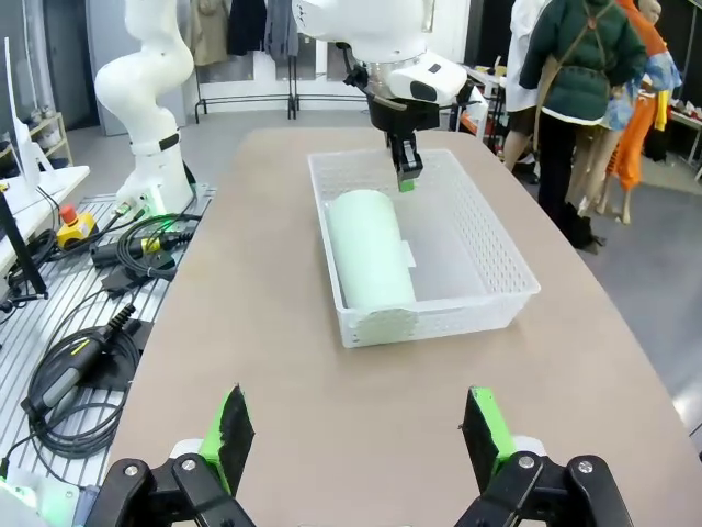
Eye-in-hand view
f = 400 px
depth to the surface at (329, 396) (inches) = 14.1
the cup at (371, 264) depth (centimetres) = 39.2
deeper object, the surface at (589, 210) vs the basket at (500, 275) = surface at (589, 210)
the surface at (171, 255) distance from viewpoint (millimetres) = 755
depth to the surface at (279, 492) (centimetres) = 28.3
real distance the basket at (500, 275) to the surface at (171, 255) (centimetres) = 62.9
